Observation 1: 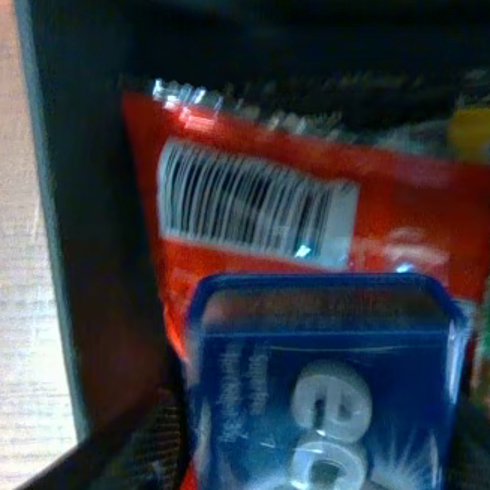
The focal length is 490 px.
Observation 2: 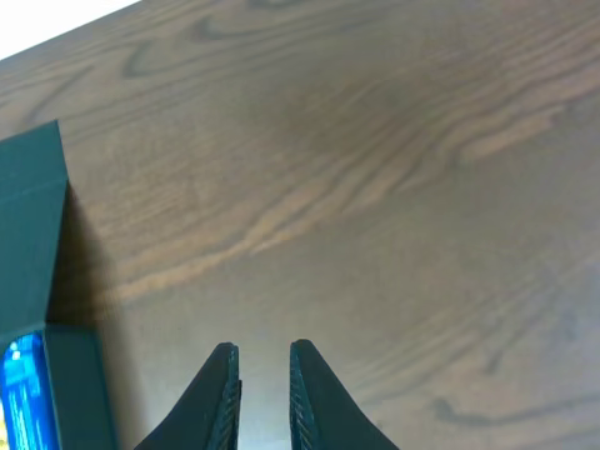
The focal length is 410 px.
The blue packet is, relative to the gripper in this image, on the left.
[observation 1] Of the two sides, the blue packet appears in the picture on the right.
